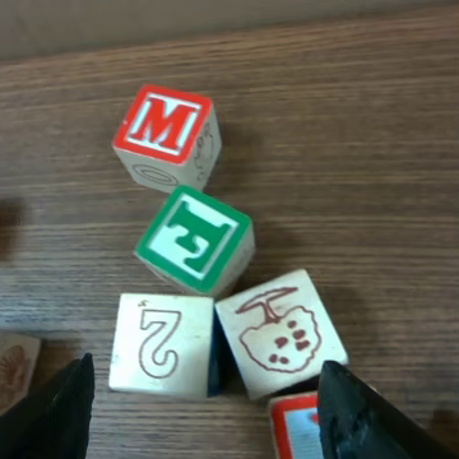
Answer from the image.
Side offset from my fingertips to the green-faced cube at 196,246?
3 millimetres left, more or less.
Do we move right or left to line up with the red-faced cube at 167,138?
Left!
how much the gripper must go left-right, up-down and front-back for touching the circle at 153,174?
The move is 21 millimetres left, 22 millimetres up and 87 millimetres forward.
How far does the hand have to reach forward to get level with the red-faced cube at 167,138?
That'd be 81 millimetres.
How far must the end effector move forward until its tips are level with the green-faced cube at 196,246?
Something like 51 millimetres.
